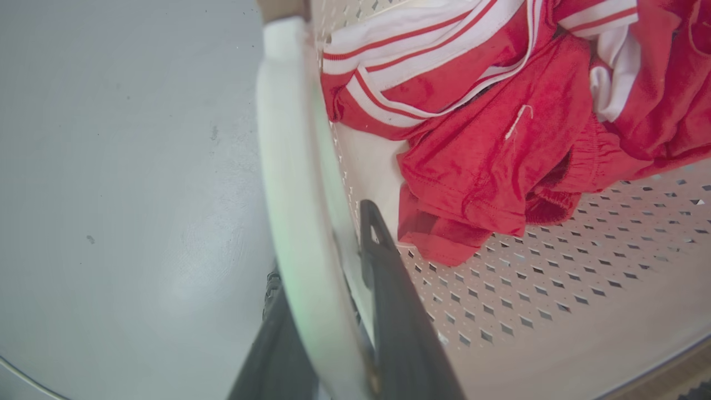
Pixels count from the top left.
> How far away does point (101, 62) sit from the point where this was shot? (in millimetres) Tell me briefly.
It's roughly 349 mm from the lens.
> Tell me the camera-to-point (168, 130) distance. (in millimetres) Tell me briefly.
I'd say 377 mm.
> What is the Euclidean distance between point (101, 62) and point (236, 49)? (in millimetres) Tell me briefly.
About 183 mm.
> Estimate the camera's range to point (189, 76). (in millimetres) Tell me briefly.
Depth: 367 mm.
